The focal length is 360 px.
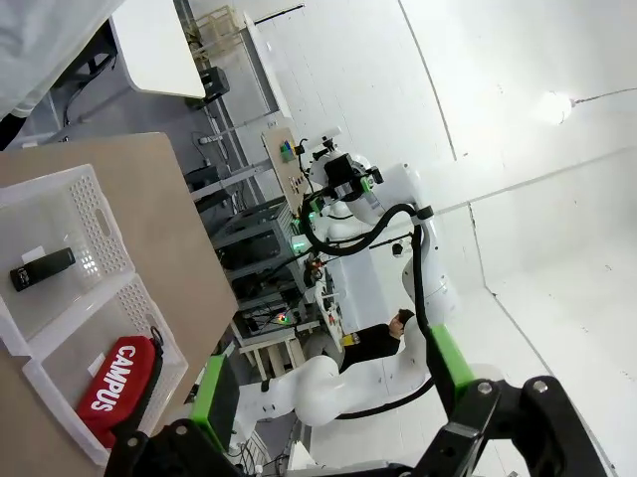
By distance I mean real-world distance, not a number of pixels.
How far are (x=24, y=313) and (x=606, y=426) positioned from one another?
3.27 m

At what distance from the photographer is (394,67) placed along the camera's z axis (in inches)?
146.49

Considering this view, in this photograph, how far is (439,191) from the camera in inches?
164.41

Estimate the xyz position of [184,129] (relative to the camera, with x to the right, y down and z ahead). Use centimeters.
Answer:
(-123.6, -105.3, 305.3)

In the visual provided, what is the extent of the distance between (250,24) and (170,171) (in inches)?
114.70

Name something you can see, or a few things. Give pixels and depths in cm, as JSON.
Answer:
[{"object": "pouch", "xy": [119, 378], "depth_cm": 49.5}, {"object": "stapler", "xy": [43, 269], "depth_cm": 41.0}]

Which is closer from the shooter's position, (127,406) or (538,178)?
(127,406)

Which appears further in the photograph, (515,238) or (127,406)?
(515,238)

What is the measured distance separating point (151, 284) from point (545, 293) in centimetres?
431.8

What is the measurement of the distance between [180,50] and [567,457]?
1.55 metres

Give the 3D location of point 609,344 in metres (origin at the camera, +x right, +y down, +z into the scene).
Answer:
(2.726, 0.941, 2.510)

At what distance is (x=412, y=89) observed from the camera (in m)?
3.79

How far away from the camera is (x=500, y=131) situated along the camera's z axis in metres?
3.77

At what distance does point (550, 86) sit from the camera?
3.42 metres

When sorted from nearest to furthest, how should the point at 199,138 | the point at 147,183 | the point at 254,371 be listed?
1. the point at 147,183
2. the point at 254,371
3. the point at 199,138

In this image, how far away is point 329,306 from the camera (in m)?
2.65

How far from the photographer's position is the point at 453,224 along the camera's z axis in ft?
13.98

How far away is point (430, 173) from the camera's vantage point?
4117 mm
